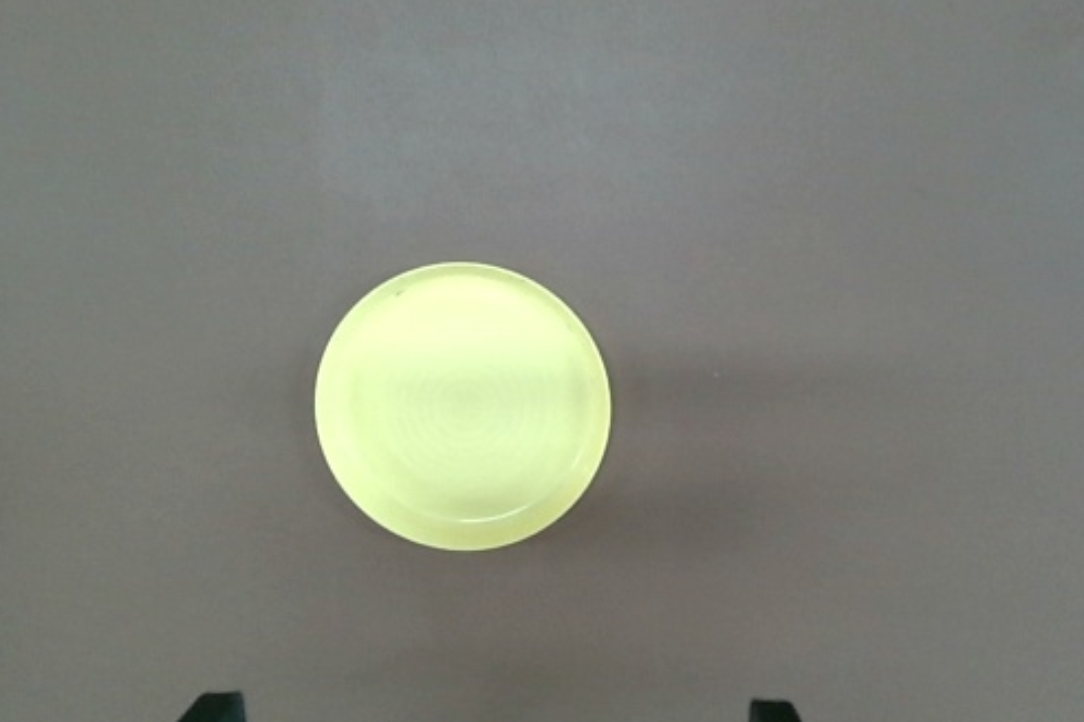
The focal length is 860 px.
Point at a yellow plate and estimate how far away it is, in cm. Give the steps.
Location: (459, 381)
Edges: (359, 303), (566, 510)
Size in the image = sqrt((566 - 359)^2 + (510 - 303)^2) = 293 px
Physical size: about 18.6 cm
Distance = focal length * physical size / size in the image = 860 * 18.6 / 293 = 54.6 cm
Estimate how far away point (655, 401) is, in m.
0.558
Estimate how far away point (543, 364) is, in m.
0.547
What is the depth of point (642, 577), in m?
0.582
